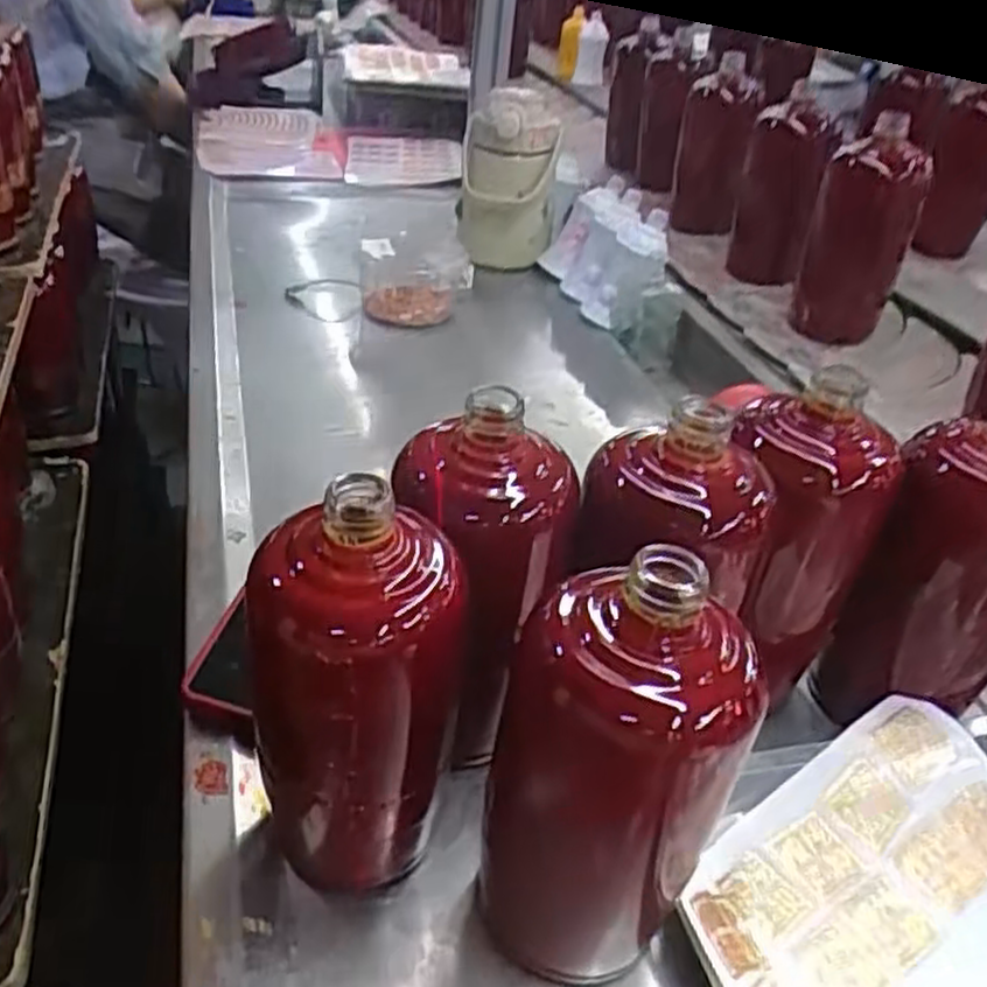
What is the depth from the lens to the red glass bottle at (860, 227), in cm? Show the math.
Edges: (897, 110), (824, 344)
Physical span across the line of sight ≈ 22.7 cm
Span in the image = √((897 − 824)² + (344 − 110)²) = 245 px
Focal length ≈ 900 px
Distance = focal length × physical span ÷ span in the image = 900 × 22.7 ÷ 245 = 83.4 cm
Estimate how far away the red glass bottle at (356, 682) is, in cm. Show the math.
Edges: (356, 473), (356, 891)
Physical span across the line of sight ≈ 16.8 cm
Span in the image = 891 − 473 = 418 px
Distance = focal length × physical span ÷ span in the image = 900 × 16.8 ÷ 418 = 36.2 cm
